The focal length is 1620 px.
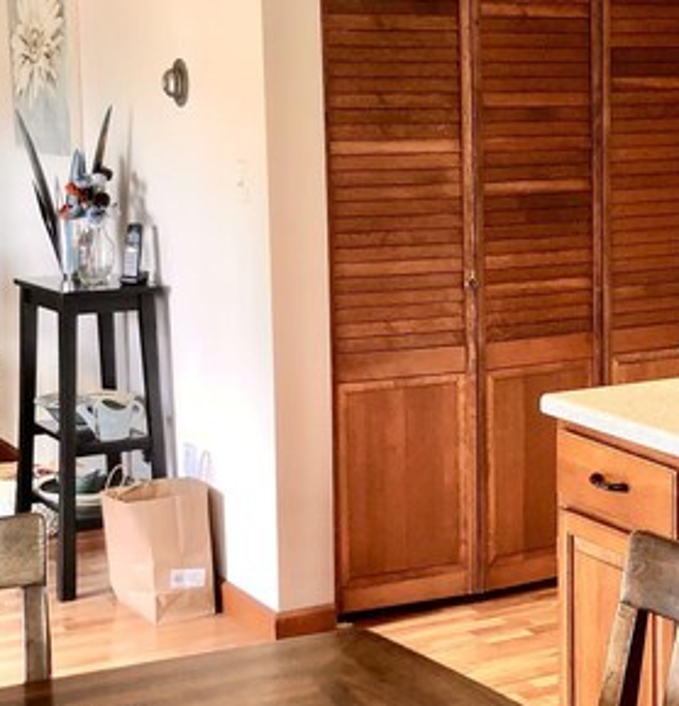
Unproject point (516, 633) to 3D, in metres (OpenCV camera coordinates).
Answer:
(0.47, 0.75, 4.34)

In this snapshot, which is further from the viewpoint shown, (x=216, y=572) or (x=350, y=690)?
(x=216, y=572)

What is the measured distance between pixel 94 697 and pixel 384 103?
278cm

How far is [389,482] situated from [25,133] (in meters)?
1.98

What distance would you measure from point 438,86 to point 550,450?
1.10m

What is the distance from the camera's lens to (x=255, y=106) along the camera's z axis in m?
4.09

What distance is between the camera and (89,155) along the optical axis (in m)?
5.17

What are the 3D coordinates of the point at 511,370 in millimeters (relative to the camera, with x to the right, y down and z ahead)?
(484, 48, 4597)

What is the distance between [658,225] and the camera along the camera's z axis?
4827 mm

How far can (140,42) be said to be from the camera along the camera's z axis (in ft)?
15.6

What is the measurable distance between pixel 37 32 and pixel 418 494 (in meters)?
2.19

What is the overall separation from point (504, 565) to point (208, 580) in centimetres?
85

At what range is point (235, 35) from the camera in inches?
164

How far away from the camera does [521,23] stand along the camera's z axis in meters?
4.49

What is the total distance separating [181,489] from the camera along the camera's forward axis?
445 centimetres

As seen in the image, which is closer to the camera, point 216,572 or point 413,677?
point 413,677

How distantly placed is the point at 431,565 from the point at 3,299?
7.90 ft

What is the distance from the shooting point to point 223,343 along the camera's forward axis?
4392 mm

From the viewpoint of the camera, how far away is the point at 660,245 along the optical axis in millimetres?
4842

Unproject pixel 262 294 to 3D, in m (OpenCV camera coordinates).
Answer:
(-0.20, -0.15, 4.16)

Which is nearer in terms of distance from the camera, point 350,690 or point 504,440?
point 350,690
